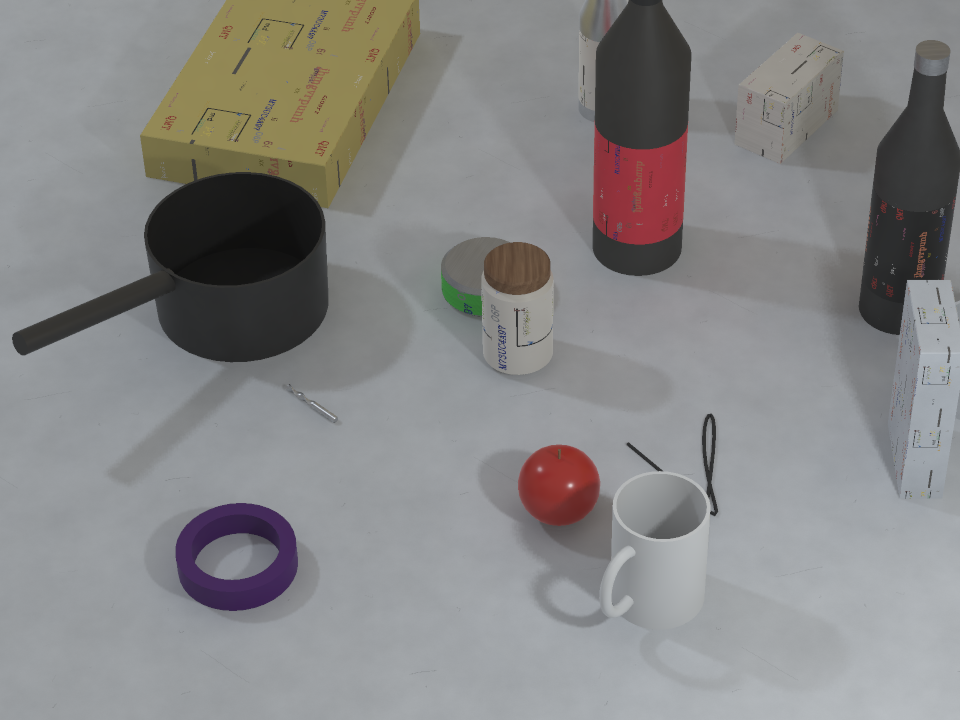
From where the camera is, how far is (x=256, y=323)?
2.244m

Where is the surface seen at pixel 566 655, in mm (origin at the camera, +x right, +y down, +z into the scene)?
(72, 245, 2006)

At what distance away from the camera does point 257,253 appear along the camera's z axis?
238.5cm

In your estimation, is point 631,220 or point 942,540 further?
point 631,220

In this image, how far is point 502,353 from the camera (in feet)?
7.328

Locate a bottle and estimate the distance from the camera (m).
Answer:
(911,195), 2.173 m

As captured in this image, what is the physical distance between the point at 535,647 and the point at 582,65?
734 mm

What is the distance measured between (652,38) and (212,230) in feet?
1.584

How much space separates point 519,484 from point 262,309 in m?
0.314

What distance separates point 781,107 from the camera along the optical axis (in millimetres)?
2433

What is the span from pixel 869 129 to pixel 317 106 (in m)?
0.573

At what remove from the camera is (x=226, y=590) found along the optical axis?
2.033 meters

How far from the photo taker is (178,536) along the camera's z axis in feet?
6.930

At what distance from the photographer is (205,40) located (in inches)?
100.93

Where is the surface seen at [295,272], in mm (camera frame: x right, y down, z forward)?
(-170, -81, 2229)

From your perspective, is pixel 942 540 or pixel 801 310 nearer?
pixel 942 540

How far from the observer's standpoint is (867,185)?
2.452 metres

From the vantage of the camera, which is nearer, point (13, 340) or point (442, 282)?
point (13, 340)

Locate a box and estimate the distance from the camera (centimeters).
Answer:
(925,388), 203.9 centimeters
